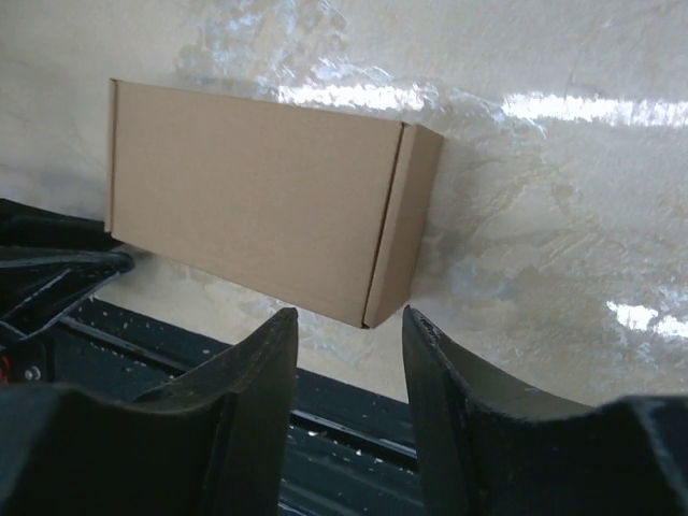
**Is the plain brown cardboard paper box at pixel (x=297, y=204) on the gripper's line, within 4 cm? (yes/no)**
Yes

